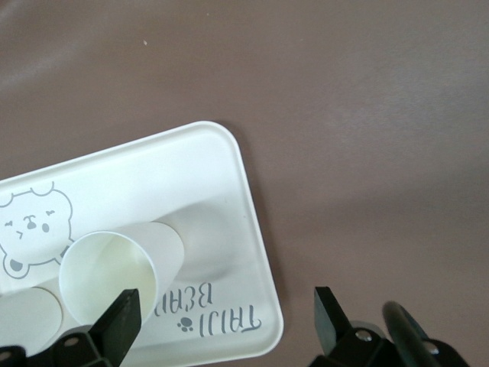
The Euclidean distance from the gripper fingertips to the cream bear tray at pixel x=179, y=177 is fourteen centimetres.
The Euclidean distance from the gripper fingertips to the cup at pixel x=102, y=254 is thirteen centimetres.
